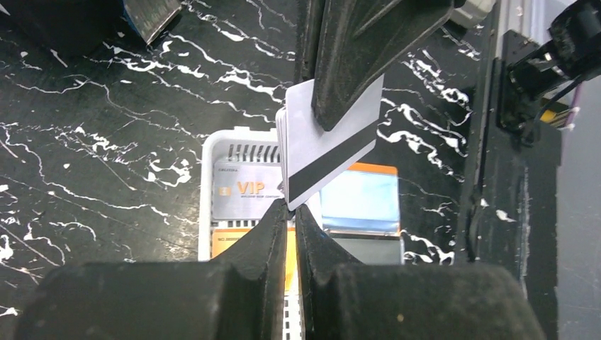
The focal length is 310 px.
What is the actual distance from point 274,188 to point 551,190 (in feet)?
1.320

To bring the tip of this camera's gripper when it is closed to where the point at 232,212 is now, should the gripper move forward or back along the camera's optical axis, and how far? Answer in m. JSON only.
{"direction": "forward", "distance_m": 0.147}

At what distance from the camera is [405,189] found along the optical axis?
0.368 m

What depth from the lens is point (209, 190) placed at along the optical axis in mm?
265

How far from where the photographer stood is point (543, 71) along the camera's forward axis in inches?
16.62

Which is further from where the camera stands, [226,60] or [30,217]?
[226,60]

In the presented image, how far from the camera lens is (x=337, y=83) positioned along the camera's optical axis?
0.118 meters

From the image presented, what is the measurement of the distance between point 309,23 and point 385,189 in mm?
259

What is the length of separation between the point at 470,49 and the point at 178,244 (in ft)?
1.657

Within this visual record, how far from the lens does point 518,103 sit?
0.453 m

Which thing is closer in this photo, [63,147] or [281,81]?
[63,147]

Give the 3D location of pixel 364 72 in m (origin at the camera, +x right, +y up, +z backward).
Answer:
(0.029, 0.042, -0.127)

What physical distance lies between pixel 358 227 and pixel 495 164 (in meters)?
0.242

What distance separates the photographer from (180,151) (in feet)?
1.023

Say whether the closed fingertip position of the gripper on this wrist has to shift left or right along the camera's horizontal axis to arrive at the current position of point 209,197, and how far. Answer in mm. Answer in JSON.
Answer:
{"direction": "left", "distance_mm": 71}

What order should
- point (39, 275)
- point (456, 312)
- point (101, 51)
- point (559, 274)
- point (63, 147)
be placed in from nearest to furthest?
point (456, 312) → point (39, 275) → point (63, 147) → point (101, 51) → point (559, 274)

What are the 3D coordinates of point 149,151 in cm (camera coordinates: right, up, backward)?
(-14.5, 2.2, -30.4)

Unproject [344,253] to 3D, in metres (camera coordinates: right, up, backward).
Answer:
(0.014, -0.022, -0.085)

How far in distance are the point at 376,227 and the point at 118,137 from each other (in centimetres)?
28.1

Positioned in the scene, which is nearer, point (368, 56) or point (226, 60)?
point (368, 56)

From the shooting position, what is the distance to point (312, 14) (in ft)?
0.388

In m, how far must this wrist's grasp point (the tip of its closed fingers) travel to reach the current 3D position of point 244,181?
0.166

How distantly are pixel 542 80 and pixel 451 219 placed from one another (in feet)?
0.832

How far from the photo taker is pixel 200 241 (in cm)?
25.1

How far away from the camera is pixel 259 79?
362 mm

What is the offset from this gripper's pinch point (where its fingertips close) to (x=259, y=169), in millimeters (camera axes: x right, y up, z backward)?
(-34, 21, -166)

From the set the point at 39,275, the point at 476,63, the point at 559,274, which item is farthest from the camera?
the point at 476,63
